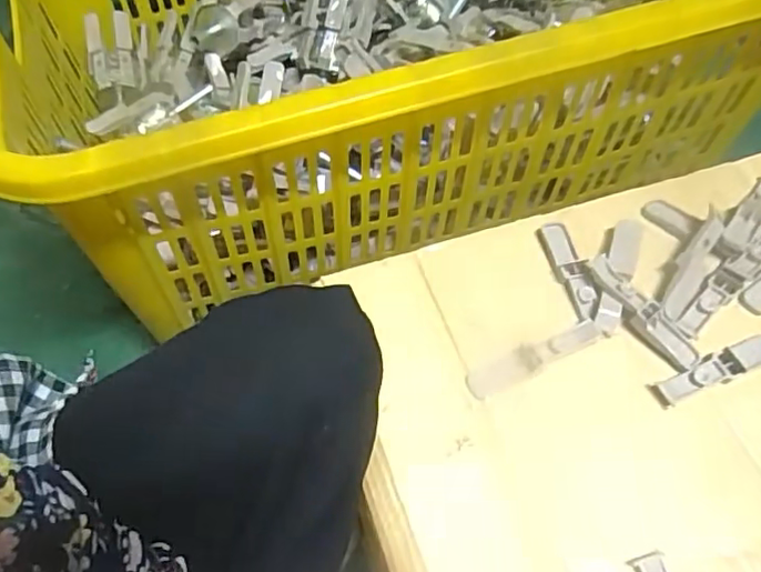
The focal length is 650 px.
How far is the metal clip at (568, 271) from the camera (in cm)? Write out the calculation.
Edge pixels: (545, 223), (593, 315)
Physical size ~ 7.9 cm
Apparent size = sqrt((593 - 545)**2 + (315 - 223)**2) = 104 px
Distance from the camera = focal length * physical size / apparent size = 650 * 7.9 / 104 = 49.4 cm
